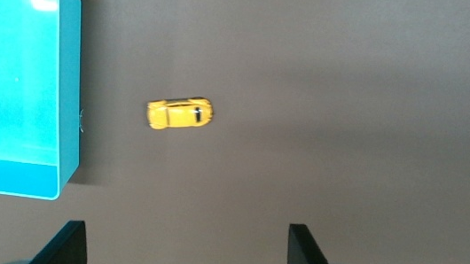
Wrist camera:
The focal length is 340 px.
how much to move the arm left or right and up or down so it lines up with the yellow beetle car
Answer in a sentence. Depth aside, aligning with the yellow beetle car needs a move of 3.0 cm left and 2.9 cm up.
